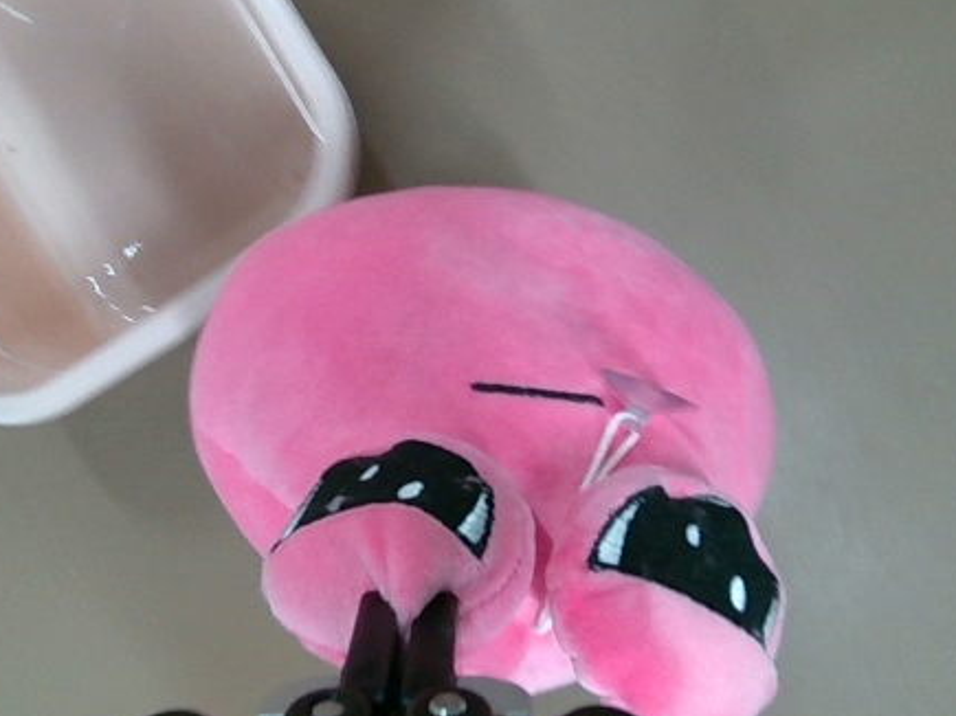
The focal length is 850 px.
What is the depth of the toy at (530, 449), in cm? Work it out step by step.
Actual size ≈ 15.4 cm
Opposite edges: (191, 374), (760, 500)
Size in pixels = √((760 - 191)² + (500 - 374)²) = 583 px
Depth = focal length · actual size / size in pixels = 850 · 15.4 / 583 = 22.5 cm
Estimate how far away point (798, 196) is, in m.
0.483
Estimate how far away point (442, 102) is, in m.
0.495
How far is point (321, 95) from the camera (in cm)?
35.7
